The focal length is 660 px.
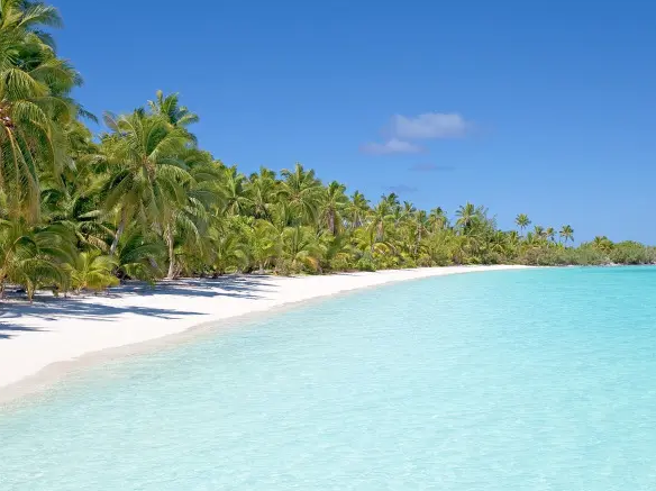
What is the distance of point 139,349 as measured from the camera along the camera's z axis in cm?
1354

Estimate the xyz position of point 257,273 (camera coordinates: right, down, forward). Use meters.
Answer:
(-5.11, 2.05, 47.67)

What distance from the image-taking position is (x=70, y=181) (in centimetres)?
2526

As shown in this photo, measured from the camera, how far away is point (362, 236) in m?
60.8

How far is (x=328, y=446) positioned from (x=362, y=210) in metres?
68.4

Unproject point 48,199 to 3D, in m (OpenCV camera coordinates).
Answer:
(-9.66, -1.59, 22.55)

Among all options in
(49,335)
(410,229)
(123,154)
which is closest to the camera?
(49,335)

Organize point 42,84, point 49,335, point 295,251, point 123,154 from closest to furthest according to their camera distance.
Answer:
point 49,335, point 42,84, point 123,154, point 295,251

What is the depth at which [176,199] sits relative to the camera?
84.9 ft

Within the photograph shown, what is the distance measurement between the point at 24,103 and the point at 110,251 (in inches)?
412

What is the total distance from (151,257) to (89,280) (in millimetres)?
5101

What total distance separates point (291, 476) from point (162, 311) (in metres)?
14.9

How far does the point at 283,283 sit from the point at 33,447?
31019mm

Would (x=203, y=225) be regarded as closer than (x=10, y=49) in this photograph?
No

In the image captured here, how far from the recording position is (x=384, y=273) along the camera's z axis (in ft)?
198

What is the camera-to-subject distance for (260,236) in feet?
139

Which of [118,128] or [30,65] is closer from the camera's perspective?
[30,65]

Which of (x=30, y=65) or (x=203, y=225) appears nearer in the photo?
(x=30, y=65)

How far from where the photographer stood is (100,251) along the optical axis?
24404mm

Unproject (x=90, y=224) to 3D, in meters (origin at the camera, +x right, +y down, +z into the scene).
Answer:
(-9.32, -0.84, 25.59)

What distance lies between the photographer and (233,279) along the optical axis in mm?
39123

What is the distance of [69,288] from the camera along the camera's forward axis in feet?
71.7

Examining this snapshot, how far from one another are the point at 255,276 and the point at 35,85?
27967 mm
